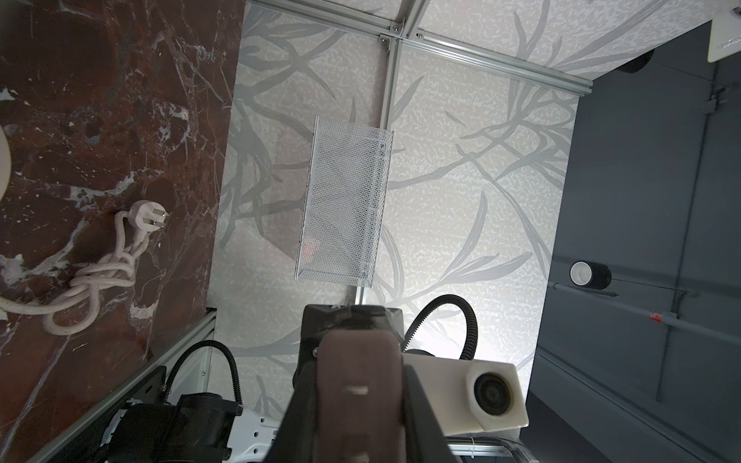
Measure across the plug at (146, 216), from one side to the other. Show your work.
Actual size ≈ 3.6 cm
Edge pixels: (142, 230), (151, 201)
Size in the image = √((151 - 142)² + (230 - 201)²) = 30 px
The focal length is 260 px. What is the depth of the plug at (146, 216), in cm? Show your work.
Distance = focal length × actual size / size in the image = 260 × 3.6 / 30 = 31.2 cm
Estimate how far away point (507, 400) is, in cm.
16.1
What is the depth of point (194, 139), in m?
0.46
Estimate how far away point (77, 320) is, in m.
0.28
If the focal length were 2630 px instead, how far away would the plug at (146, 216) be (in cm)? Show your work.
Distance = focal length × actual size / size in the image = 2630 × 3.6 / 30 = 315.6 cm
